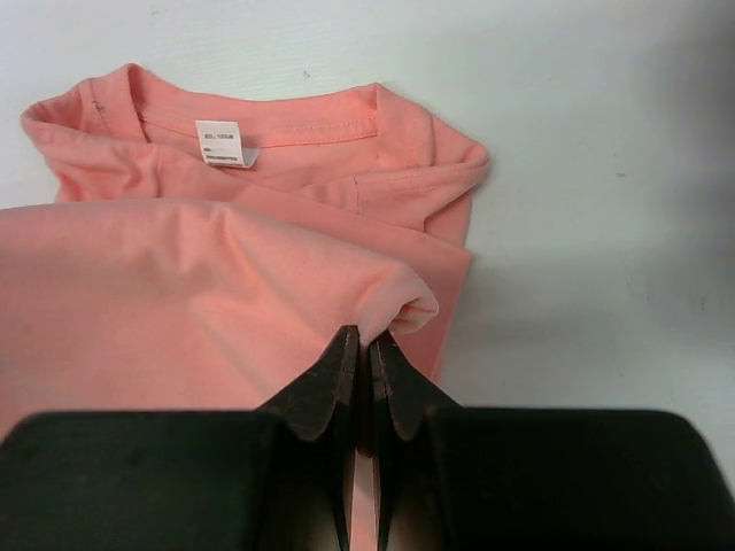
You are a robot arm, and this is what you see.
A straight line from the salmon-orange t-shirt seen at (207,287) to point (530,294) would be 6.2 inches long.
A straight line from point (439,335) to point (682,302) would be 4.9 inches long.
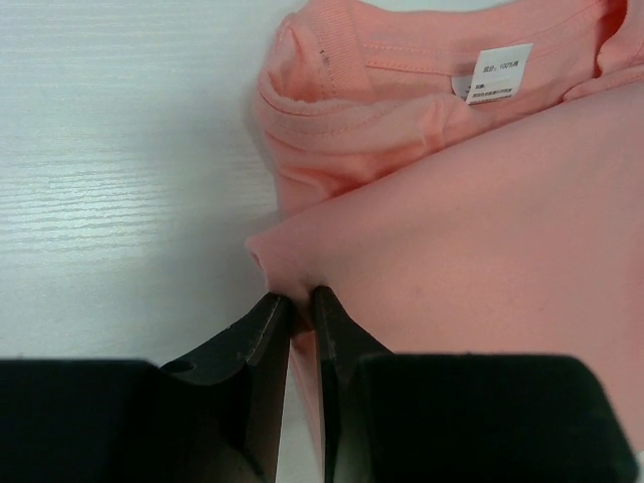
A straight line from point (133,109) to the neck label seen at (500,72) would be 5.8 inches long.
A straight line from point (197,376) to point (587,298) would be 9.0 inches long.
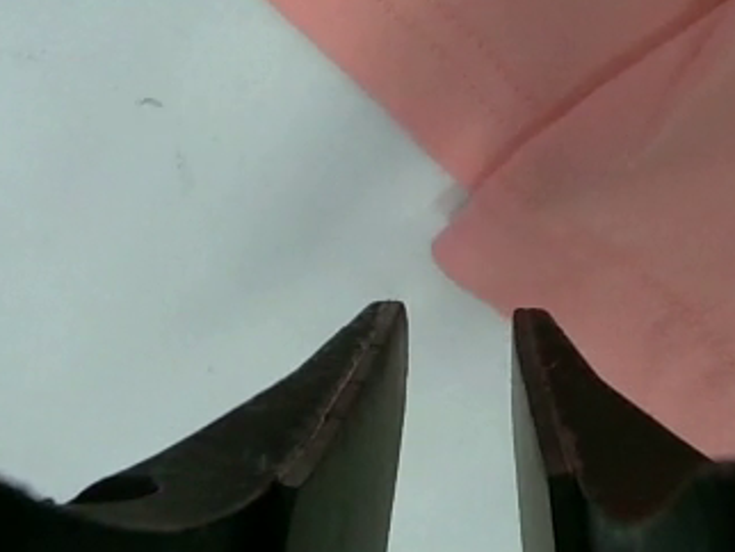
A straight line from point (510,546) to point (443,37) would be 5.6 inches long.
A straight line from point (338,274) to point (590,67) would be 3.0 inches long.
